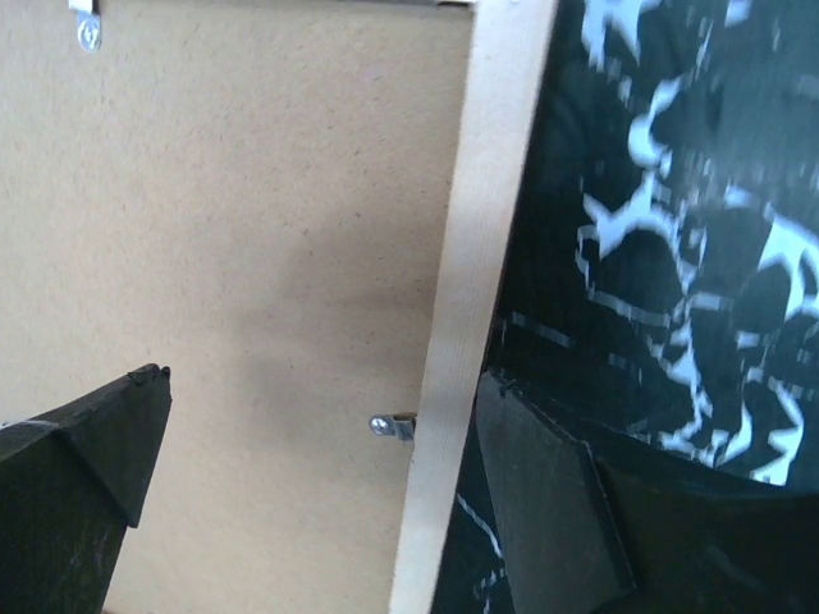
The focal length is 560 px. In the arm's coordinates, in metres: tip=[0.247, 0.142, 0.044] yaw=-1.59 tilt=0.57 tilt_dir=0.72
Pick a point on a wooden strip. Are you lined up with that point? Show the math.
Wooden strip: pixel (509, 26)
Going straight down, the gripper lands at: (356, 332)
Offset right in the image ≈ 0.036 m
Offset up in the image ≈ 0.085 m
Image right, in the arm's axes = (cos(yaw), sin(yaw)) = (cos(-1.59), sin(-1.59)) = (-0.019, -1.000)
Image up, in the arm's axes = (-sin(yaw), cos(yaw)) = (1.000, -0.019)
Move = offset right × image right + offset up × image up = 0.036 × (-0.019, -1.000) + 0.085 × (1.000, -0.019) = (0.084, -0.038) m
New position = tip + move = (0.247, 0.142) + (0.084, -0.038) = (0.331, 0.104) m
Distance to move = √(0.084² + (-0.038)²) = 0.092 m
Lined up (within 0.02 m)? 0.092 ≥ 0.02, so no
